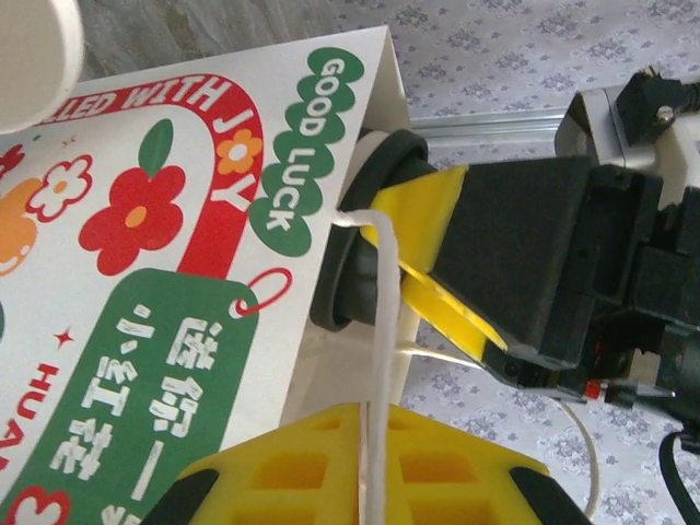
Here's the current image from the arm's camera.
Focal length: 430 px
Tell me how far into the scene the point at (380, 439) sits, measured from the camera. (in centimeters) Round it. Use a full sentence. The point at (380, 439) has a depth from the camera of 7 centimeters.
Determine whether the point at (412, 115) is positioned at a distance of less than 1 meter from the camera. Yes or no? yes
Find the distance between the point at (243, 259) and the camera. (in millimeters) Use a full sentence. In this image, the depth of the point at (243, 259) is roughly 127 millimeters.
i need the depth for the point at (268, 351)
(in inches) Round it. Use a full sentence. Along the camera's viewing axis, the point at (268, 351) is 5 inches out.
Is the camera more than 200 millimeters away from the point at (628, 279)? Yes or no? no
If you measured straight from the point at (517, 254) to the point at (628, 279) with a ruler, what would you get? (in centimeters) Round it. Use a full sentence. As the crow flies, the point at (517, 254) to the point at (628, 279) is 3 centimeters.
